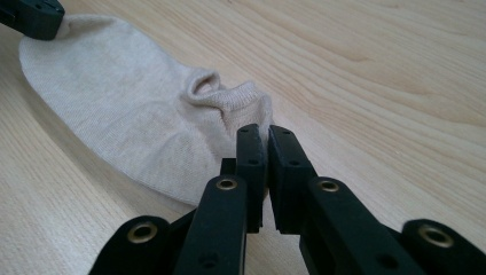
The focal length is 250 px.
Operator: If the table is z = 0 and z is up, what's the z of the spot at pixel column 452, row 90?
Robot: approximately 0 mm
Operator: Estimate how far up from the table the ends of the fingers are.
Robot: approximately 32 mm
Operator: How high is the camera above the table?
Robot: approximately 130 mm
